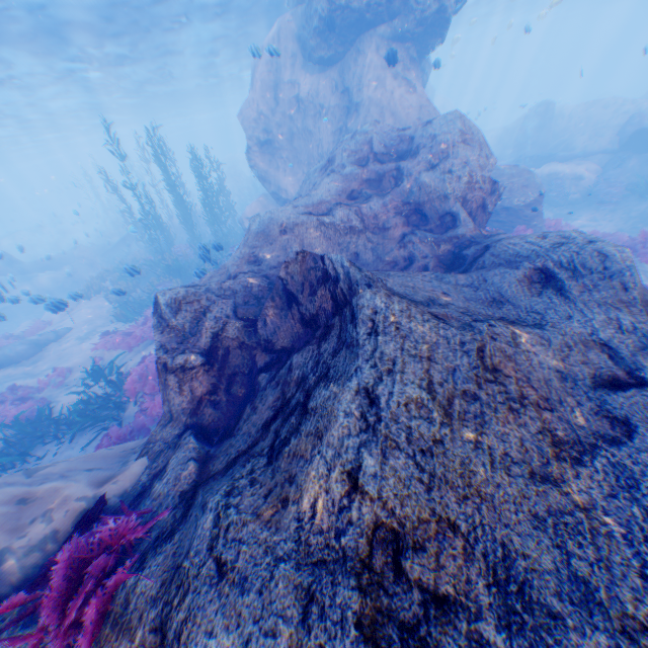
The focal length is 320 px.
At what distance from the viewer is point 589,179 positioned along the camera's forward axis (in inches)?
752

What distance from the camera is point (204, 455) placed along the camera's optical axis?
4.22 metres

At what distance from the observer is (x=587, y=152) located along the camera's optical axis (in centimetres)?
2000

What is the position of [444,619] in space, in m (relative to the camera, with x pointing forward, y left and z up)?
(2.08, -0.78, -1.90)

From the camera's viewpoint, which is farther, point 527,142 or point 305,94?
point 527,142

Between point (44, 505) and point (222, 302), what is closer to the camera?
point (44, 505)

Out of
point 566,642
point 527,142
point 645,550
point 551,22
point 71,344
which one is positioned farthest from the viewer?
point 551,22

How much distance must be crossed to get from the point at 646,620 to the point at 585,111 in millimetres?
33018

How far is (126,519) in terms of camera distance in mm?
3145

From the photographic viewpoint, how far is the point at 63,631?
8.56ft

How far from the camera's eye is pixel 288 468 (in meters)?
3.08

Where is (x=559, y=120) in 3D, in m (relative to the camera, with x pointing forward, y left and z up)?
(25.41, -18.46, 15.92)

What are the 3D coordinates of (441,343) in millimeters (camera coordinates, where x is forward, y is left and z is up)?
(3502, -1275, -213)

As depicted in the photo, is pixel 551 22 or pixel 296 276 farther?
pixel 551 22

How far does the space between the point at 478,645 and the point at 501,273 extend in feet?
15.7

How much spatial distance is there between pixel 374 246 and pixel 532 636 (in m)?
7.34

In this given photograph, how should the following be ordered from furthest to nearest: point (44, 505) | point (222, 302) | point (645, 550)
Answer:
point (222, 302) > point (44, 505) > point (645, 550)

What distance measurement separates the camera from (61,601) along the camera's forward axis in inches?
108

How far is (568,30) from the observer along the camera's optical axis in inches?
3113

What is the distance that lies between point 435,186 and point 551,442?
281 inches

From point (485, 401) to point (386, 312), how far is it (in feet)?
4.38

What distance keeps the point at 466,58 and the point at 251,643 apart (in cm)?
7628

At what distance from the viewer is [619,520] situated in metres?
2.39
